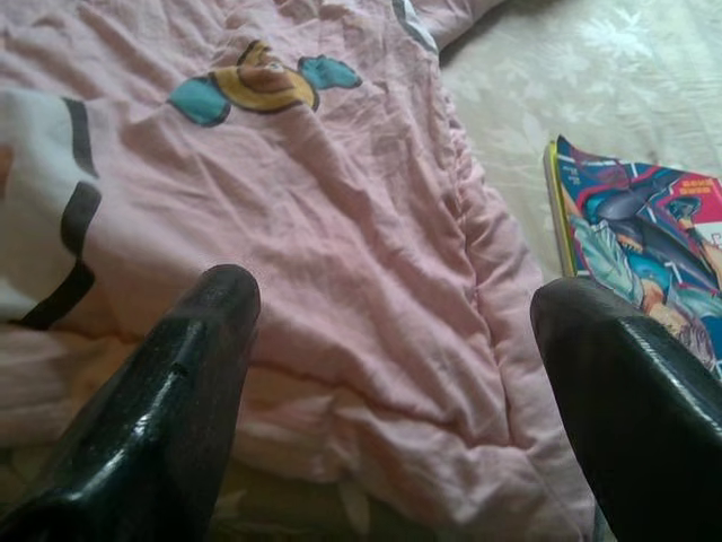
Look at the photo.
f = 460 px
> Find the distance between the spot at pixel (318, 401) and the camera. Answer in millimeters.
approximately 192 millimeters
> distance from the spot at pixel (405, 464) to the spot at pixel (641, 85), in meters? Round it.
approximately 0.46 meters
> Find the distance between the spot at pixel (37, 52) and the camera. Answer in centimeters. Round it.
approximately 25 centimeters
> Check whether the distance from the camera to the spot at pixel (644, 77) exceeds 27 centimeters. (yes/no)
yes
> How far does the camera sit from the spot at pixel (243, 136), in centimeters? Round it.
approximately 25 centimeters
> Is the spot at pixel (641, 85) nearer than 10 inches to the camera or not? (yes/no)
no
